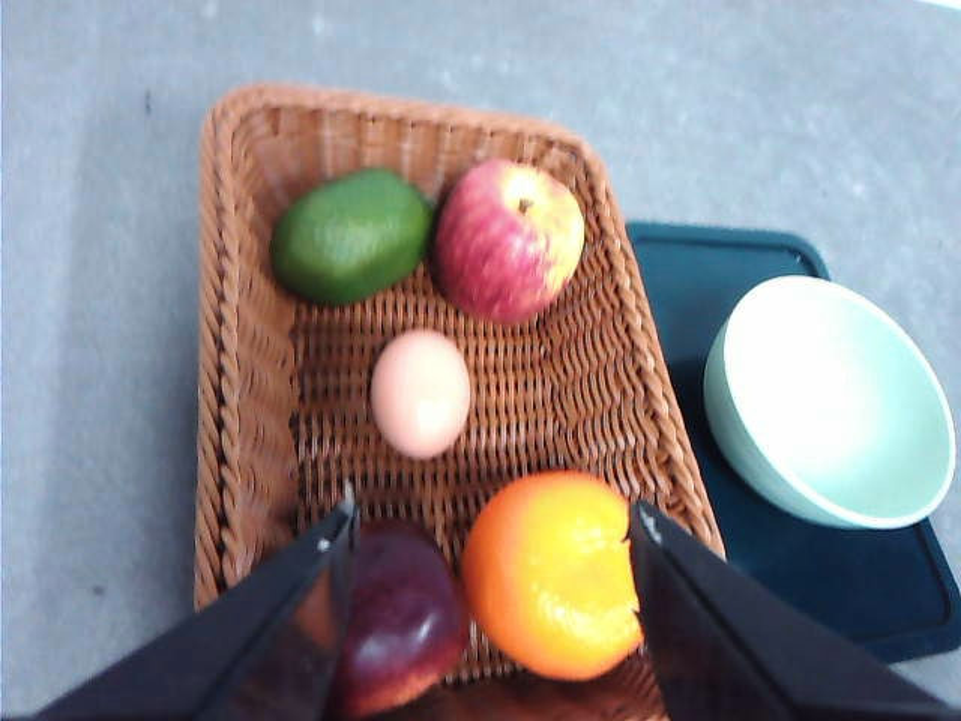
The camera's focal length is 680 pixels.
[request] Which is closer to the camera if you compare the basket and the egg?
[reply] The egg is nearer the lens.
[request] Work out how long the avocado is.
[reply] I make the avocado about 76 millimeters.
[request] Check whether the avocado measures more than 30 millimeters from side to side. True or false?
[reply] True.
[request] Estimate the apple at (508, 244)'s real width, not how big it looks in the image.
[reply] Around 67 millimeters across.
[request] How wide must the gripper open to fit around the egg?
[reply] Approximately 43 millimeters.
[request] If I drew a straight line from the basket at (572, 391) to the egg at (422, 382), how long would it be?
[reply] 89 millimeters or so.
